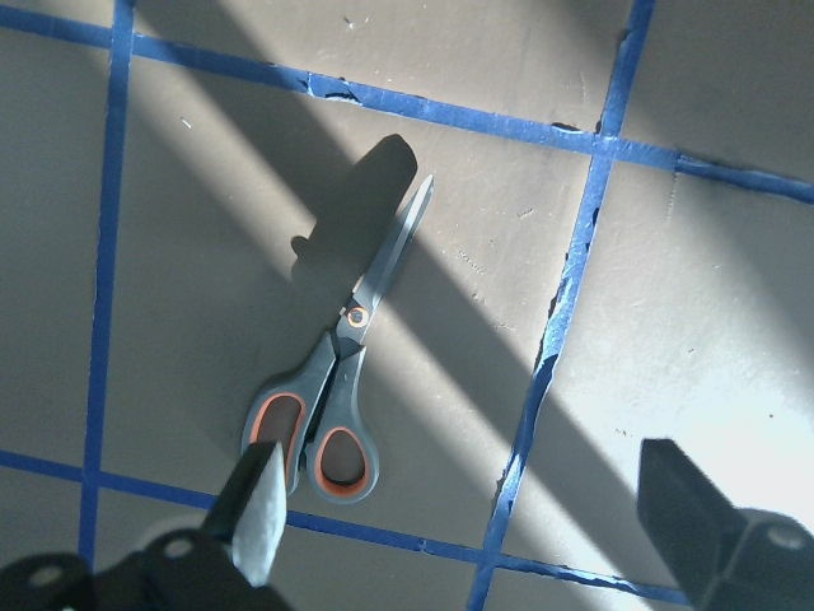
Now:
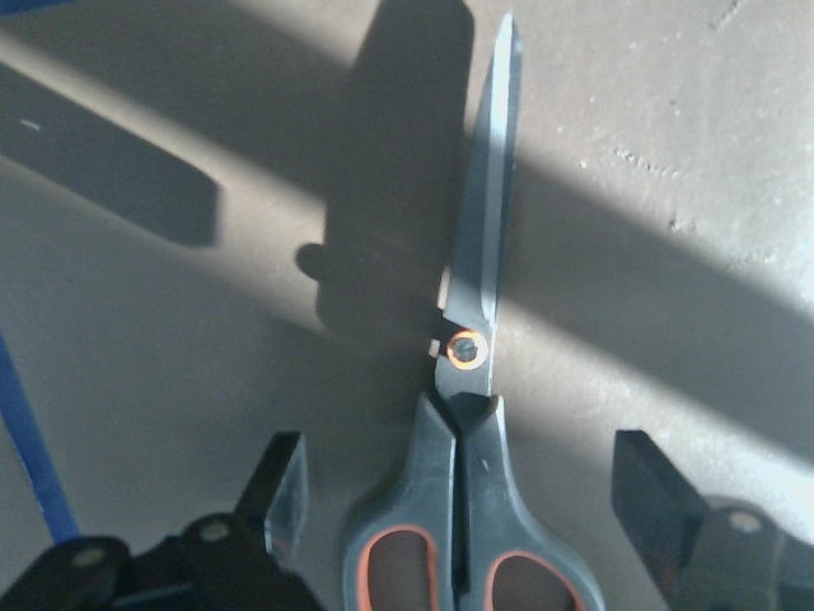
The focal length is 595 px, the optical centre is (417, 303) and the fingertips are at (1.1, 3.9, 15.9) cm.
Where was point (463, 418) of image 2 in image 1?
[343, 350]
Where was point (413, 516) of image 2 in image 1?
[299, 390]
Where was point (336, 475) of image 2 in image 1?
[267, 357]
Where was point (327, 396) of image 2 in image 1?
[279, 314]
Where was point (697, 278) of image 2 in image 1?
[477, 325]
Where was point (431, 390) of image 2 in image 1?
[333, 330]
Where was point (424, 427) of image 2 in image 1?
[322, 347]
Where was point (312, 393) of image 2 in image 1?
[272, 309]
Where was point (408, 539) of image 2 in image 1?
[292, 402]
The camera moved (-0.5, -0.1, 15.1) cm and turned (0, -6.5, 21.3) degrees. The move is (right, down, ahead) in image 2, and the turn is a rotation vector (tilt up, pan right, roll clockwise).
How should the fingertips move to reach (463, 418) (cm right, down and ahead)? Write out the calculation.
Same point in image 1: (343, 350)
Lens distortion: small
Without the rotation = (343, 350) rotated by (0, 6.5, -21.3) degrees = (431, 361)
Parallax in y = 361 - 418 = -57 px
Pixels from centre = 361 - 303 = 58 px
Depth = (focal length · move down - pixels from centre · move ahead) / parallax = (595 · (-0.1) - 58 · 15.1) / (-57) = (-59.5 - 875.8) / (-57) = -935.3 / (-57) = 16.4 cm
Right of the camera = (x - centre x) · depth / focal length = (463 - 417) · 16.4 / 595 = 1.3 cm
Down from the camera = (y - centre y) · depth / focal length = (418 - 303) · 16.4 / 595 = 3.2 cm
Offset = (right, down, depth) - fingertips = (1.3, 3.2, 16.4) - (1.1, 3.9, 15.9) = (0.2, -0.7, 0.5) cm
Between the fingers? maybe
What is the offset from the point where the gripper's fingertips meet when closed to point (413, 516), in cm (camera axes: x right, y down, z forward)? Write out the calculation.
Same point in image 1: (299, 390)
Lens distortion: small
Without the rotation = (299, 390) rotated by (0, 6.5, -21.3) degrees = (405, 413)
Parallax in y = 413 - 516 = -103 px
Pixels from centre = 413 - 303 = 110 px
Depth = (focal length · move down - pixels from centre · move ahead) / parallax = (595 · (-0.1) - 110 · 15.1) / (-103) = (-59.5 - 1661) / (-103) = -1720.5 / (-103) = 16.7 cm
Right of the camera = (x - centre x) · depth / focal length = (413 - 417) · 16.7 / 595 = -0.1 cm
Down from the camera = (y - centre y) · depth / focal length = (516 - 303) · 16.7 / 595 = 6.0 cm
Offset = (right, down, depth) - fingertips = (-0.1, 6.0, 16.7) - (1.1, 3.9, 15.9) = (-1.2, 2.1, 0.8) cm
Between the fingers? no
